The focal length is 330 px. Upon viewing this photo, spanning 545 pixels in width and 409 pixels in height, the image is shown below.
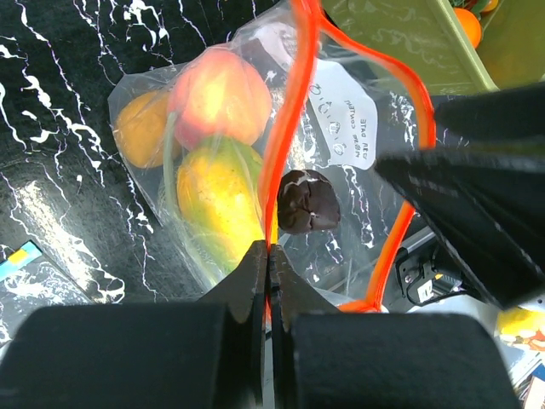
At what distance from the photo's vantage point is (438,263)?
1.871 ft

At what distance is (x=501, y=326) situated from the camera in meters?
0.70

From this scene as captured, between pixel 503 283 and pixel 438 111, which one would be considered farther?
pixel 438 111

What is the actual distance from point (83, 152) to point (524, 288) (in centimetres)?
35.5

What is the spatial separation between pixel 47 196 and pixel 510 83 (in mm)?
501

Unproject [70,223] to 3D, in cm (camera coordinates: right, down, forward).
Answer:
(-20.4, 1.6, 33.1)

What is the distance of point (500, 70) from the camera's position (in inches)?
15.25

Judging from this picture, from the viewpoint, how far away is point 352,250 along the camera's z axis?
50.6cm

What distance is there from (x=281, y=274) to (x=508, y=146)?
93 mm

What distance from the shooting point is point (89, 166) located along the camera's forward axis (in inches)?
12.90

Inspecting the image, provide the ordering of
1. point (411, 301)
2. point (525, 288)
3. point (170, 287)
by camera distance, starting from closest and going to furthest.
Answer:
point (525, 288), point (170, 287), point (411, 301)

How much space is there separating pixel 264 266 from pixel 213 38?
32.0 centimetres

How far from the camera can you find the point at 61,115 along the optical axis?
30.9 cm

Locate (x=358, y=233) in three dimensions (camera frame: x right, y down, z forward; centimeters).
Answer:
(12.9, 4.0, 50.4)

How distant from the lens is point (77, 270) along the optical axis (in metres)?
0.34

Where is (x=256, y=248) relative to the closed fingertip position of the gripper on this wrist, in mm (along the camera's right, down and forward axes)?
(-5, -3, -17)

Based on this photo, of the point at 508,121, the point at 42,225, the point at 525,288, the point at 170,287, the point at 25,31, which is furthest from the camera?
the point at 170,287

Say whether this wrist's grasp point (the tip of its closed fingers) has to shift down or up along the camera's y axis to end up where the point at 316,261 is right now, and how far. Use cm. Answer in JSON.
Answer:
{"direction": "down", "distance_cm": 5.8}

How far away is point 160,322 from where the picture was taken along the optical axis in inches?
1.34

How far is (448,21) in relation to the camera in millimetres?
270

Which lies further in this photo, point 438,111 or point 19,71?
point 19,71

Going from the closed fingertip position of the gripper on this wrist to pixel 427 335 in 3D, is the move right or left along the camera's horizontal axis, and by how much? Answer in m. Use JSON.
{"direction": "right", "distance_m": 0.017}

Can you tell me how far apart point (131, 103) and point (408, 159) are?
0.28 metres

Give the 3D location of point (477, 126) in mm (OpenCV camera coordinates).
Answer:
(111, -44, 180)

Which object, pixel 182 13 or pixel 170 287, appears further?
pixel 170 287

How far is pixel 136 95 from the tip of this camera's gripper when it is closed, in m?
0.26

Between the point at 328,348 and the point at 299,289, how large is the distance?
0.06m
